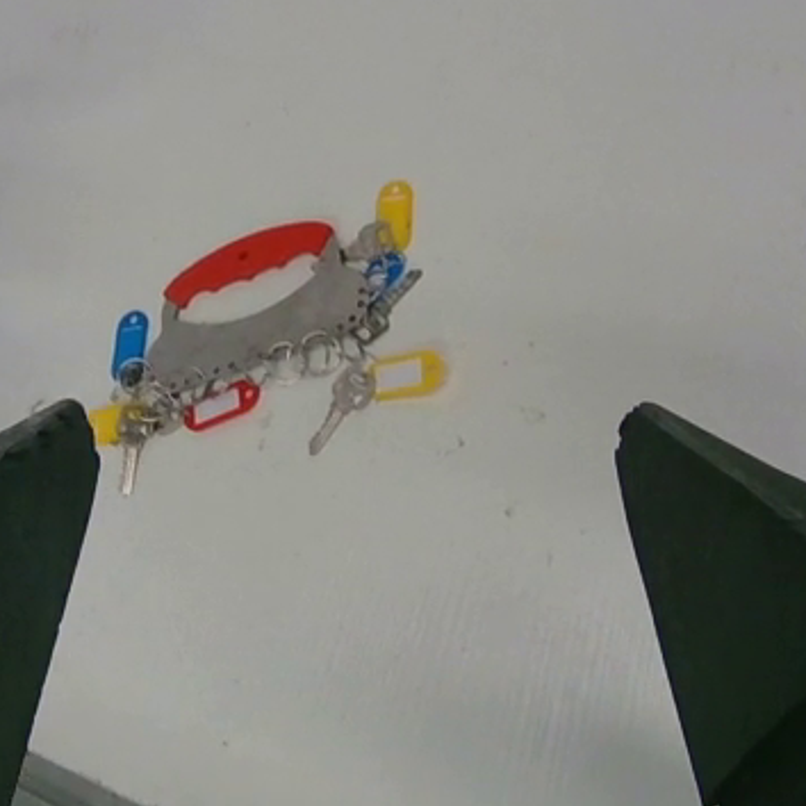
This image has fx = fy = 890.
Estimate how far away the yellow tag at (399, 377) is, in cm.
48.3
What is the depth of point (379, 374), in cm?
48.3
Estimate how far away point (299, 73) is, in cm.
59.6
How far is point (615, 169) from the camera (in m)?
0.480
